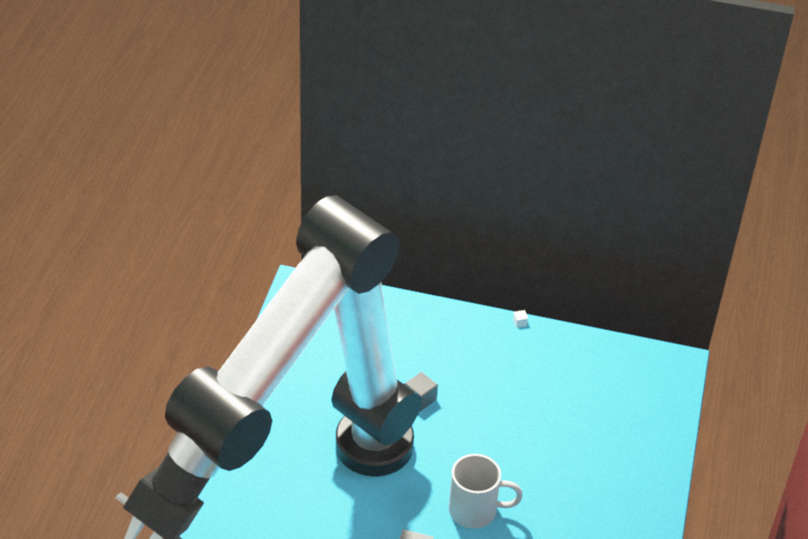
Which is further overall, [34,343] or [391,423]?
[34,343]

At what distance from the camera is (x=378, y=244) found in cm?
212.0

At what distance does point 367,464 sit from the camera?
2480 millimetres

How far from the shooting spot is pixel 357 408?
95.73 inches

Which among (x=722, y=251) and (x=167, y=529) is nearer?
(x=167, y=529)

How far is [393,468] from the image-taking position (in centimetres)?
249.7

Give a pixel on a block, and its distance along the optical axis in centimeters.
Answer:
(520, 318), 273.6 centimeters

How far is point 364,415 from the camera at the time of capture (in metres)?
2.425

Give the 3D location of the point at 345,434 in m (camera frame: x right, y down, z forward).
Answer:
(-0.092, 0.260, 2.516)

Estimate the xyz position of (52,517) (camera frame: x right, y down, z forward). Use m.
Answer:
(-0.763, 0.538, 3.474)

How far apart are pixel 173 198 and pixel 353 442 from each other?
185.7cm

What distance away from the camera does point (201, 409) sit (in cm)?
203.8

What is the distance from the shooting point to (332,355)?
2683mm

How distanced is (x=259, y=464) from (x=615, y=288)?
2.551 ft

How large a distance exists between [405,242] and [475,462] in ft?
2.059

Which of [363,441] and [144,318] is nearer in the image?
[363,441]

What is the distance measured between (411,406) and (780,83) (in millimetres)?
2604

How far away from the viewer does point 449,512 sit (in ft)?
8.055
